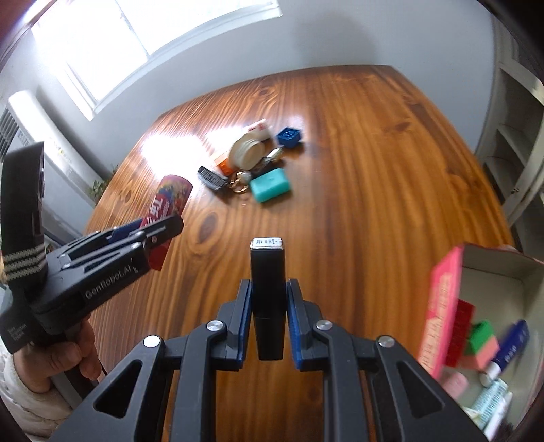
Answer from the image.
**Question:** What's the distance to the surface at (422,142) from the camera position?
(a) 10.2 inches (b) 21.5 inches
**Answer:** (a) 10.2 inches

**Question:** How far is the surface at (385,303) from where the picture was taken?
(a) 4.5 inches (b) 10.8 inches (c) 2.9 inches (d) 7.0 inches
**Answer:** (d) 7.0 inches

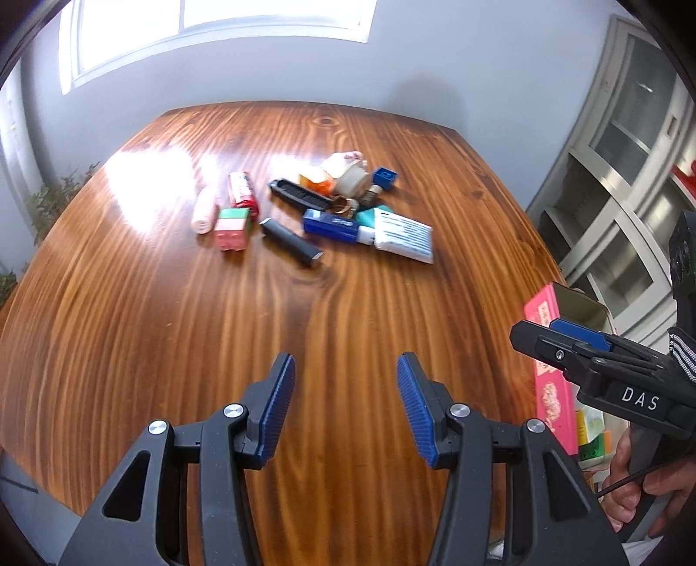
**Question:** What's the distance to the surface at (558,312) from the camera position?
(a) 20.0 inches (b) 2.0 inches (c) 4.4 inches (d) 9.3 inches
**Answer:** (d) 9.3 inches

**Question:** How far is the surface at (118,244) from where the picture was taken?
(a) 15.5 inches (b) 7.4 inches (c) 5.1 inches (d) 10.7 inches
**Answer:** (d) 10.7 inches

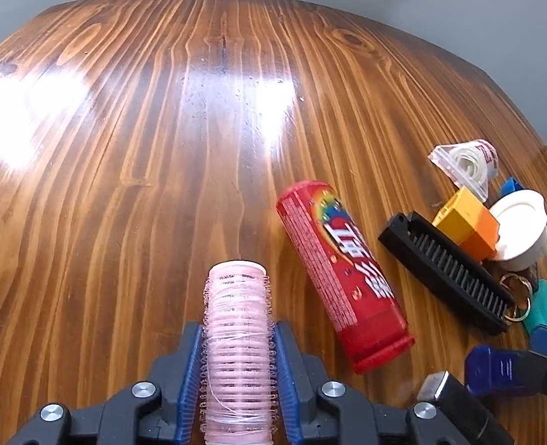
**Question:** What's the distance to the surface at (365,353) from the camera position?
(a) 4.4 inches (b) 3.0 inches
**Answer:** (a) 4.4 inches

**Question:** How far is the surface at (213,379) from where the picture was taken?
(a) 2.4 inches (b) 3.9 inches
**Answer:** (b) 3.9 inches

